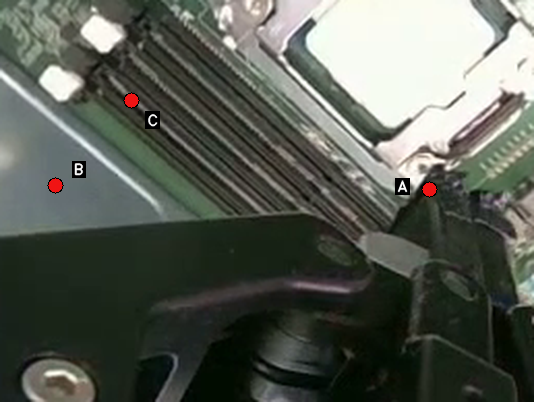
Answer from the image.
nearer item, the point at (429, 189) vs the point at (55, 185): The point at (429, 189).
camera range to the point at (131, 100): 264 mm.
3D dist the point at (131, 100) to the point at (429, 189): 134 mm.
